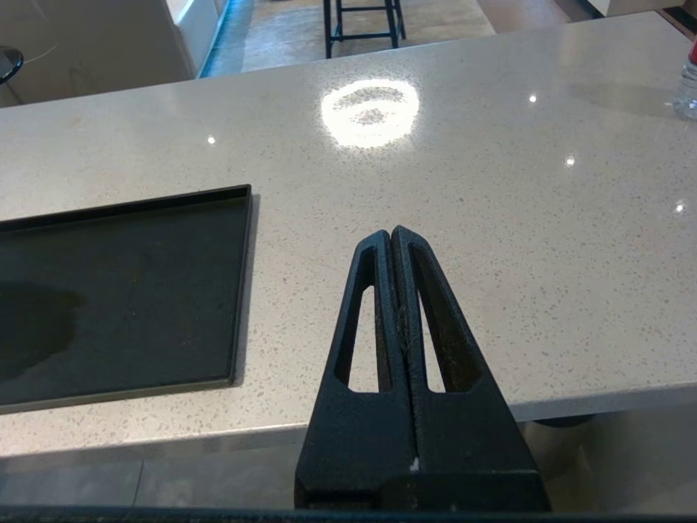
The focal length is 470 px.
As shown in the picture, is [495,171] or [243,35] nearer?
[495,171]

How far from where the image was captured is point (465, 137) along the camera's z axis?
1.820ft

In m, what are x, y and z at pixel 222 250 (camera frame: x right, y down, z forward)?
(-0.128, -0.011, 0.473)

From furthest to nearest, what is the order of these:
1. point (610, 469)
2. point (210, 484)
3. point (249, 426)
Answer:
point (210, 484) > point (610, 469) > point (249, 426)

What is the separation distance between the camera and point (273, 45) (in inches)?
106.01

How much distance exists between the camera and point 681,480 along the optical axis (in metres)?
0.707

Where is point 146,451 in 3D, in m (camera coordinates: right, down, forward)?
(-0.158, 0.149, 0.362)

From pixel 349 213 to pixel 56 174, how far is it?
1.339ft

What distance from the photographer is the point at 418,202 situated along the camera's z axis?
0.490m

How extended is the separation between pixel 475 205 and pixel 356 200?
125mm

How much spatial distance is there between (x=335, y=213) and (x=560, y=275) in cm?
22.8

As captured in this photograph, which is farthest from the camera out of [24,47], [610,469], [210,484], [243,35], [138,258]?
[243,35]

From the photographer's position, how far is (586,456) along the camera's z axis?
1.035m

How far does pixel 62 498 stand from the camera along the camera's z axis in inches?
44.75

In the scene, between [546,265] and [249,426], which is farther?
[546,265]

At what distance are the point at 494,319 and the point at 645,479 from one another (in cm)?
67.7

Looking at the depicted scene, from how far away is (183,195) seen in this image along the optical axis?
20.61 inches

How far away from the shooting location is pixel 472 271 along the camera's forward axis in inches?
16.57

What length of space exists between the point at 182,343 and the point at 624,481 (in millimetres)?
902

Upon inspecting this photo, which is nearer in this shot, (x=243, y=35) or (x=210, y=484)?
(x=210, y=484)

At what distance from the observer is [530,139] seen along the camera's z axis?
536mm

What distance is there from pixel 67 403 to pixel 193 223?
0.212 metres

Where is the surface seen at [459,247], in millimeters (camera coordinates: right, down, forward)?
(106, -13, 442)
